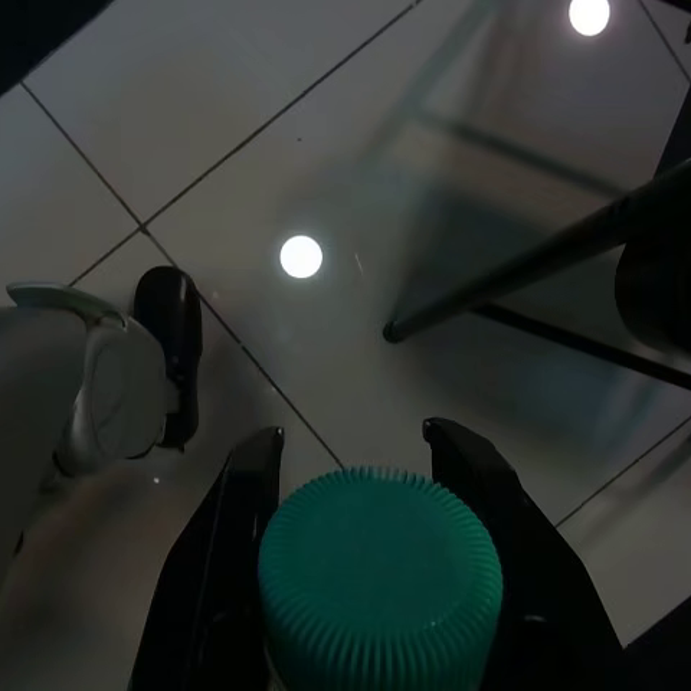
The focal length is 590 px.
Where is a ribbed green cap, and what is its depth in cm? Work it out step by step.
Pixel: (380, 567)
Edges: (259, 579), (501, 579)
Size in the image = 501 − 259 = 242 px
Actual size ≈ 2.8 cm
Distance = focal length × actual size ÷ size in the image = 590 × 2.8 ÷ 242 = 6.8 cm
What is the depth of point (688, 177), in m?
0.273
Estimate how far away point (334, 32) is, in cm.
62.1
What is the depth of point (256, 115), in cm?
62.5
